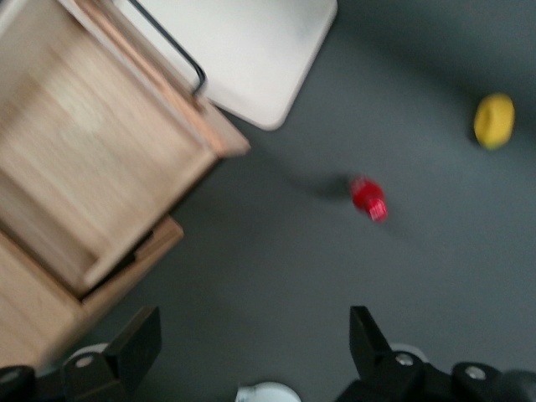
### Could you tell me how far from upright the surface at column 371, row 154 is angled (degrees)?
90°

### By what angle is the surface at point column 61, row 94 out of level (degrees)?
3°

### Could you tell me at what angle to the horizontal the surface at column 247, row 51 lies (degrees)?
1°

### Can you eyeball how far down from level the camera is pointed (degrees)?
76°

